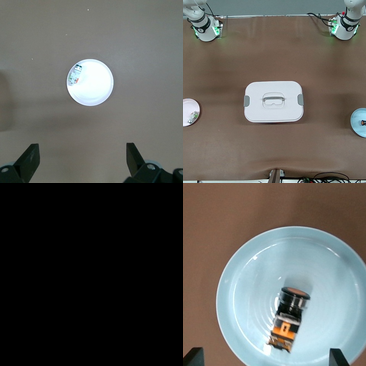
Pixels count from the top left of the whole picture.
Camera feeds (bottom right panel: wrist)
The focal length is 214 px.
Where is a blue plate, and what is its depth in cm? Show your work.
Location: (243, 294)
Endpoints: (228, 345), (364, 263)
Apparent size = √((364 − 228)² + (345 − 263)²) = 159 px
Actual size ≈ 18.5 cm
Depth = focal length × actual size ÷ apparent size = 214 × 18.5 ÷ 159 = 24.9 cm
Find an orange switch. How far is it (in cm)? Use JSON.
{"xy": [289, 319], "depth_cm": 23.0}
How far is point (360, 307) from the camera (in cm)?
24.8
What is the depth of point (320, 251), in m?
0.244
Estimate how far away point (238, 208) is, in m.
0.258
